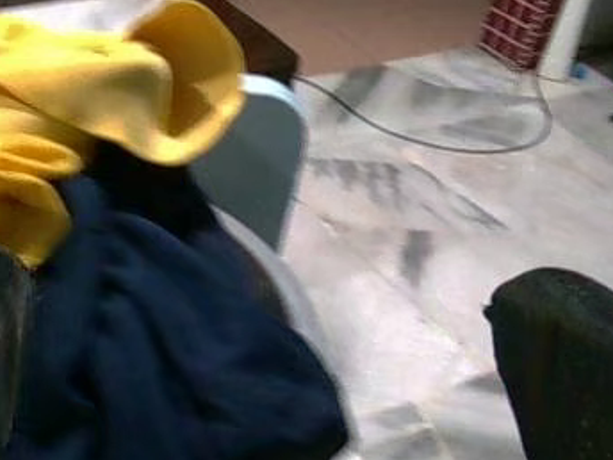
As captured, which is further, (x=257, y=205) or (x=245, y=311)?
(x=257, y=205)

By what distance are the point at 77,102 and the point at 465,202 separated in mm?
1197

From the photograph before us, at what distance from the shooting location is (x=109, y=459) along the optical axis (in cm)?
22.9

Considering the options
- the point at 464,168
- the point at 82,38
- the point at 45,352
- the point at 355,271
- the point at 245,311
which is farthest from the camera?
the point at 464,168

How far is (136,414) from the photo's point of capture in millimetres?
232

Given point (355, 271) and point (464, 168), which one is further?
point (464, 168)

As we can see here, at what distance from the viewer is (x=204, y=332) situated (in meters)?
0.258

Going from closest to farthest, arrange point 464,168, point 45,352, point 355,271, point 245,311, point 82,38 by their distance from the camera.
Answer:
point 45,352, point 245,311, point 82,38, point 355,271, point 464,168

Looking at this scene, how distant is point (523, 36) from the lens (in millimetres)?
1795

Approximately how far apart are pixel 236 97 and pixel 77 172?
0.299 ft

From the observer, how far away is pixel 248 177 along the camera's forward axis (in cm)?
49.9

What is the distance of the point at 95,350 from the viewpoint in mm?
240

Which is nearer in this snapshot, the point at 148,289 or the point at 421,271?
the point at 148,289

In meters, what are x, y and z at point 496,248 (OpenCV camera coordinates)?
(0.331, 0.036, 1.327)

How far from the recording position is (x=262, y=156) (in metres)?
0.492

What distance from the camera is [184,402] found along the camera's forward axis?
24.0 cm

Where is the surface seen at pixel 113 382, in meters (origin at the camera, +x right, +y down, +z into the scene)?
(-0.065, 0.052, 0.235)

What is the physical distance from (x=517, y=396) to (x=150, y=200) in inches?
9.12

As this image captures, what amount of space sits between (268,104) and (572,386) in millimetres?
405

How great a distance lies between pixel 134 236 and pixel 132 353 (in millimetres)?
54

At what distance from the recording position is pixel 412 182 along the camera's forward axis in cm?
144.3

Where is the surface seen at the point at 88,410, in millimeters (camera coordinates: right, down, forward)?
(-73, 61, 232)

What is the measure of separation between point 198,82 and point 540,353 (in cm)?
28.2
